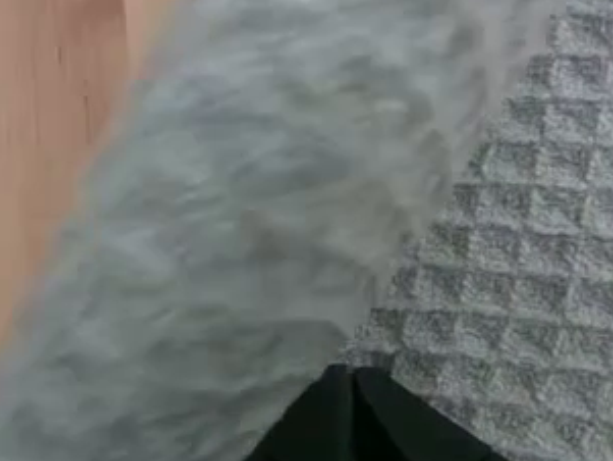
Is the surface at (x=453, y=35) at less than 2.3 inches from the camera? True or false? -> false
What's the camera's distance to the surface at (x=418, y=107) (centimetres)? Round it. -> 11 centimetres
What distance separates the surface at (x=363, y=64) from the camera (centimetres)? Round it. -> 12 centimetres
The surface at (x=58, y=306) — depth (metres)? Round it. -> 0.13 metres
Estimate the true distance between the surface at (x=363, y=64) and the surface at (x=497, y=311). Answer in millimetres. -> 47 millimetres
